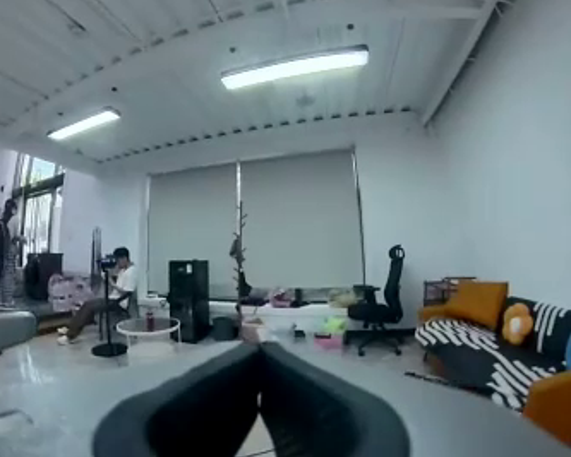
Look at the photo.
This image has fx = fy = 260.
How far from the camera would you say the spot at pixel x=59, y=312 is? approximately 9.8 feet
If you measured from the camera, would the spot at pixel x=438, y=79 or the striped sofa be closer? the striped sofa
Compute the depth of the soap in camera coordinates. no soap in this image
